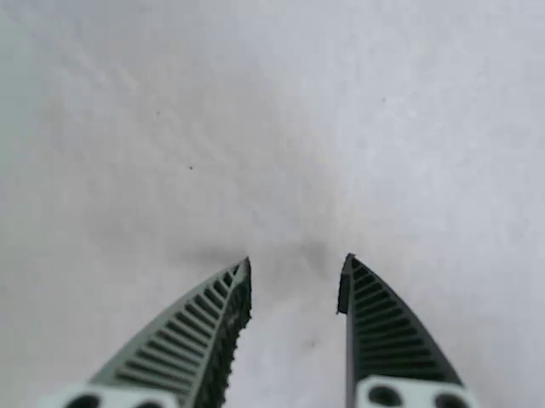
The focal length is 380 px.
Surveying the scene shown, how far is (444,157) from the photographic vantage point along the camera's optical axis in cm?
13.6

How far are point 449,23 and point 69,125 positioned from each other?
0.441 ft

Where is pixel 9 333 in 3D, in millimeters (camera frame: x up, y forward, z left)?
(-47, 141, 96)

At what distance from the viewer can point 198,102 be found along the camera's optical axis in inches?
5.21

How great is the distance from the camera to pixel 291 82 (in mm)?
133

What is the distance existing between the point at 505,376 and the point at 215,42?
16.6 centimetres

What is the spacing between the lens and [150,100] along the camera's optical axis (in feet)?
0.43

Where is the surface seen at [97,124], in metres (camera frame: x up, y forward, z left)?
(0.027, 0.132, 0.060)

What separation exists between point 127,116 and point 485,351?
0.16m

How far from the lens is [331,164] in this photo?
0.442 feet

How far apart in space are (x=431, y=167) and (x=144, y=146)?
101 mm

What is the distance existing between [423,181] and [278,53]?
0.07m

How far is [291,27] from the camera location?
0.427 feet

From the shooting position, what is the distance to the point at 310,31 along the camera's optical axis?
13.0cm

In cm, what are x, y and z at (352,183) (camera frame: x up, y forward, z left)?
(0.7, 13.6, -2.8)

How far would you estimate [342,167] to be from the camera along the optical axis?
135mm

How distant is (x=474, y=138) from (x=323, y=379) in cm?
10.6

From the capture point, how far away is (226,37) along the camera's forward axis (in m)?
0.13
